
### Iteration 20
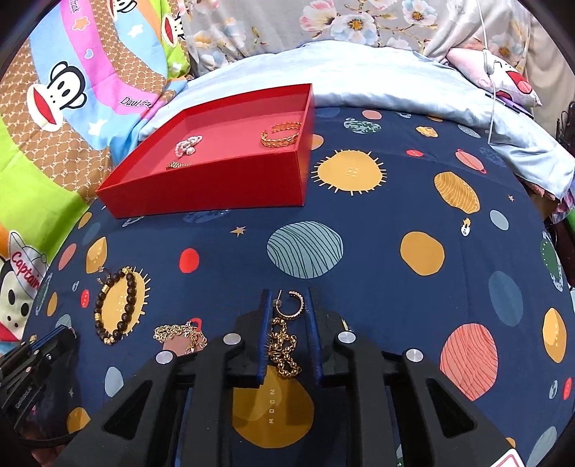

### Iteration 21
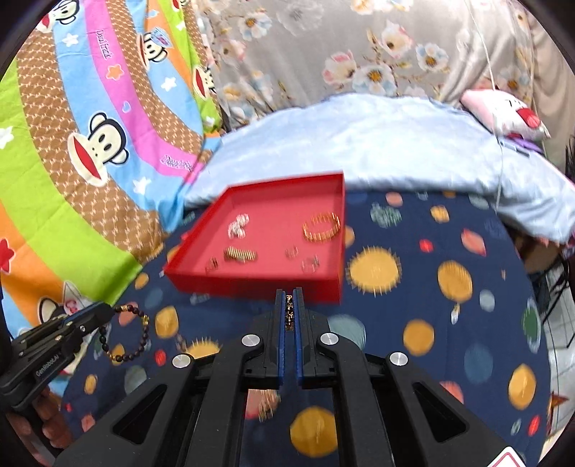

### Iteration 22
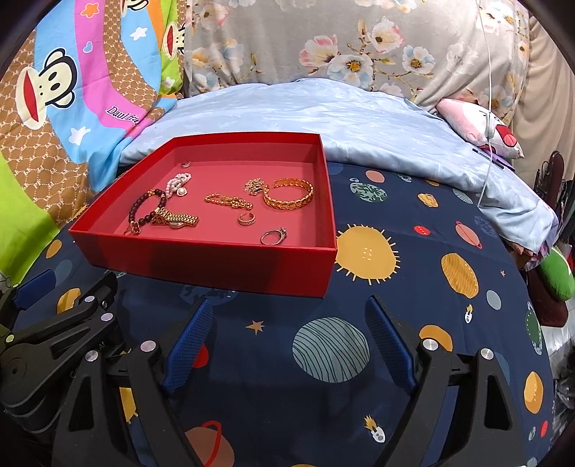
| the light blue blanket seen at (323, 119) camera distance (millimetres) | 444 |
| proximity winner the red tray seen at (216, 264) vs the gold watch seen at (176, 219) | red tray |
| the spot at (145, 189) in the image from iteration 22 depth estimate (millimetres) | 258 |
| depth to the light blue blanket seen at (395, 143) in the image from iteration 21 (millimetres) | 496 |
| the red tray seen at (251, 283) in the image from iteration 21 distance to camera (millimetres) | 243 |
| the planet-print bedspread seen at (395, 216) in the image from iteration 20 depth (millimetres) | 156 |
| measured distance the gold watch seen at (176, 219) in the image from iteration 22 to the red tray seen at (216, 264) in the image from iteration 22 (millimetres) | 109 |
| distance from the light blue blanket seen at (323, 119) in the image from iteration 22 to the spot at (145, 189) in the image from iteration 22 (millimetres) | 394 |
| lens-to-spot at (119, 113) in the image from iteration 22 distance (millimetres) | 374 |
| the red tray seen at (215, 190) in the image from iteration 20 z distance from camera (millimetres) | 170 |
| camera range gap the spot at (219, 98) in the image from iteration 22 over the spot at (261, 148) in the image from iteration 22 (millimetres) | 347 |
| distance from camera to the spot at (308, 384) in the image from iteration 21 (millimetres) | 64 |
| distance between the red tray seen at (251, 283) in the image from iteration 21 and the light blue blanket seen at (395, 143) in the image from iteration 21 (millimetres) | 510 |
